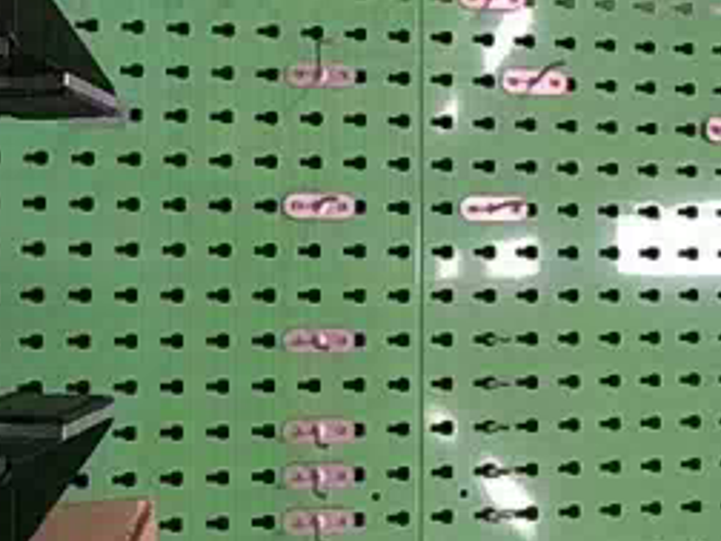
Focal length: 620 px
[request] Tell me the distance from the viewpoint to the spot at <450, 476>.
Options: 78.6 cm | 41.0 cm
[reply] 78.6 cm
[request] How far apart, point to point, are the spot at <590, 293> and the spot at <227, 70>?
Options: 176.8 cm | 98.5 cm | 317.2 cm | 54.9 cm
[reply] 54.9 cm
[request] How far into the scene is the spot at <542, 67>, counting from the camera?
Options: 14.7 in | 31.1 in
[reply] 31.1 in
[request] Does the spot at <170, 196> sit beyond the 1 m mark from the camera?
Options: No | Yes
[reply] No
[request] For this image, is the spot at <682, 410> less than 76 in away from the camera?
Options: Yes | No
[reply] Yes
